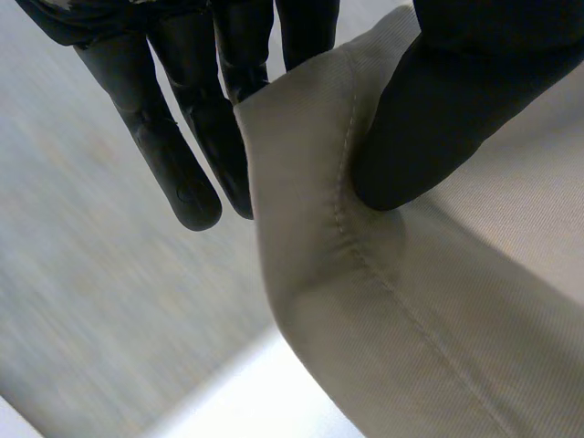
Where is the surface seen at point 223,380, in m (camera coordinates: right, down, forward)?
(-0.099, 0.226, 0.506)

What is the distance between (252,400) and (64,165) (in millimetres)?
432

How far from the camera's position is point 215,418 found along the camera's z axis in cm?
43.5

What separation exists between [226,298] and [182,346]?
0.350 feet

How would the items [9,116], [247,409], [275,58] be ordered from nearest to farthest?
1. [247,409]
2. [9,116]
3. [275,58]

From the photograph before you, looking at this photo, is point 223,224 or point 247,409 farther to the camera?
point 223,224

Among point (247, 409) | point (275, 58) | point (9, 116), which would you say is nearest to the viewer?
point (247, 409)

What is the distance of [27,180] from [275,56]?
0.433m

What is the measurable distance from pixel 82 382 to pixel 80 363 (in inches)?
1.23

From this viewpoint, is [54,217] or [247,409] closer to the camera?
[247,409]

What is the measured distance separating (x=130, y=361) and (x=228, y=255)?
23.2 centimetres

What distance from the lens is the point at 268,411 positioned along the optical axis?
1.274ft

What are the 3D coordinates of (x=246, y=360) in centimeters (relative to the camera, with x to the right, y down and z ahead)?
(-6.6, 20.0, 51.3)

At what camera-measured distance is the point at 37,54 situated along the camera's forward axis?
51.4 centimetres

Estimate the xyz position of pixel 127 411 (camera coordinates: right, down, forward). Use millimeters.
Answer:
(-270, 309, 579)

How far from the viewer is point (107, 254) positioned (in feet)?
1.827

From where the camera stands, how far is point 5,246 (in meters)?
0.517

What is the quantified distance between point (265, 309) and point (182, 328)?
0.142 metres

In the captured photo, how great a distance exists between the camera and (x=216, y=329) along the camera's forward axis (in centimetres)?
61.4

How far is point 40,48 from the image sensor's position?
0.515 metres

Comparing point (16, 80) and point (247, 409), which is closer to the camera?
point (247, 409)

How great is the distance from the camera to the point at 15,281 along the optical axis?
1.718 ft

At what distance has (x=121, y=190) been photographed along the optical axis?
558 mm
